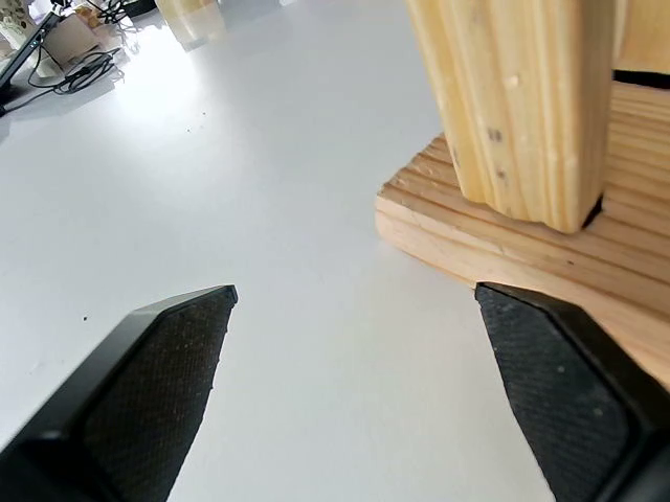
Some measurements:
- closer to camera (the spot at (423, 40) vs the board seen at (503, 241)): The spot at (423, 40)
- depth reading for the spot at (291, 307): 141 millimeters
- distant one of the spot at (173, 449), the spot at (401, 238): The spot at (401, 238)
